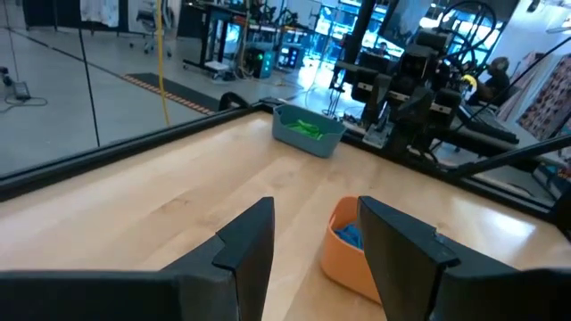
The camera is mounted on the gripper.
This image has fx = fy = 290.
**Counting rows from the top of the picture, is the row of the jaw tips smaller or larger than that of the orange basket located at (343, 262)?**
The row number is smaller for the jaw tips.

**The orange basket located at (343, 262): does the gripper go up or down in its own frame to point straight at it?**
To aim directly at the orange basket located at (343, 262), the end effector must shift, in its own frame, down.

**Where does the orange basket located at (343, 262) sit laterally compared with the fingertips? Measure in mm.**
The left/right displacement of the orange basket located at (343, 262) relative to the tool tip is 47 mm to the right.

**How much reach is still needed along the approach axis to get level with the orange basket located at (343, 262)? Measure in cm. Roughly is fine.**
The remaining forward travel before the fingers are even with the orange basket located at (343, 262) is 15 cm.

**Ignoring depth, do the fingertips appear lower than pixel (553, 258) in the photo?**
No.

